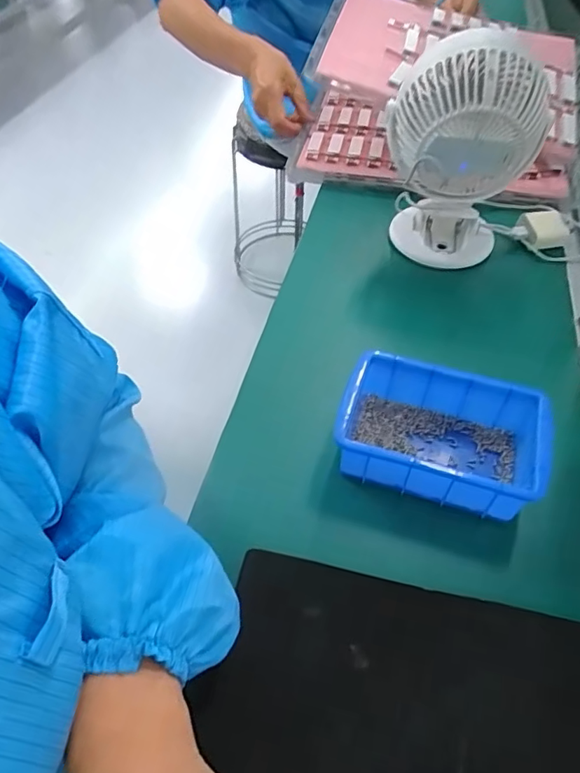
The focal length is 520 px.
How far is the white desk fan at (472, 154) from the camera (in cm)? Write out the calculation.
Edges: (512, 31), (403, 256)
Actual span ≈ 26.1 cm
Span in the image = √((512 - 403)² + (256 - 31)²) = 250 px
Distance from the camera = focal length · actual span / span in the image = 520 · 26.1 / 250 = 54.3 cm
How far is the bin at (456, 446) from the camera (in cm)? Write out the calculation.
Edges: (337, 413), (551, 467)
Actual span ≈ 17.0 cm
Span in the image = √((551 - 337)² + (467 - 413)²) = 221 px
Distance from the camera = focal length · actual span / span in the image = 520 · 17.0 / 221 = 40.0 cm
